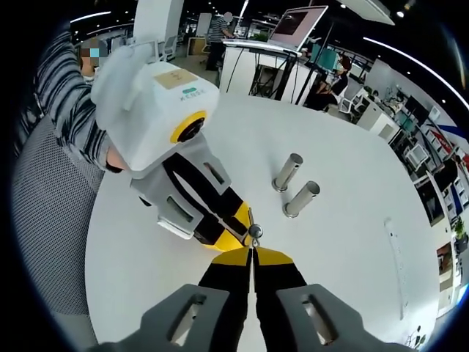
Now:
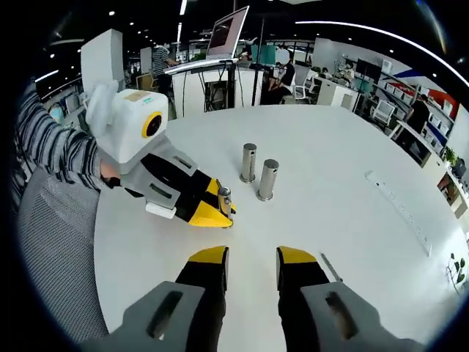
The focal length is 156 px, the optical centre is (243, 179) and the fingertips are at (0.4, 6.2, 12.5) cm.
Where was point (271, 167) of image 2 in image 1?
[312, 191]
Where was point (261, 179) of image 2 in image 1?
[295, 196]
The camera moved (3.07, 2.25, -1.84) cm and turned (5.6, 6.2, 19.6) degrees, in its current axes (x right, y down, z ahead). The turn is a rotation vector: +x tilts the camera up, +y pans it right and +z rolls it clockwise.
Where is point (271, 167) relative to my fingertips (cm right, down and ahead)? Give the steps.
In image 1: (312, 191)
Lens distortion: too large to triangulate
Depth ≈ 19.4 cm
Right of the camera = (x - centre x) * depth / focal length = (271 - 243) * 19.4 / 156 = 3.5 cm
Down from the camera = (y - centre y) * depth / focal length = (167 - 179) * 19.4 / 156 = -1.5 cm
From the fingertips = (right, down, depth) - fingertips = (3.5, -1.5, 19.4) - (0.4, 6.2, 12.5) = (3.1, -7.7, 6.9) cm
Between the fingers? no
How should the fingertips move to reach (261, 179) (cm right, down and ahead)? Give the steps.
In image 1: (295, 196)
Lens distortion: too large to triangulate
Depth ≈ 21.9 cm
Right of the camera = (x - centre x) * depth / focal length = (261 - 243) * 21.9 / 156 = 2.5 cm
Down from the camera = (y - centre y) * depth / focal length = (179 - 179) * 21.9 / 156 = 0.0 cm
From the fingertips = (right, down, depth) - fingertips = (2.5, 0.0, 21.9) - (0.4, 6.2, 12.5) = (2.1, -6.2, 9.4) cm
Between the fingers? no
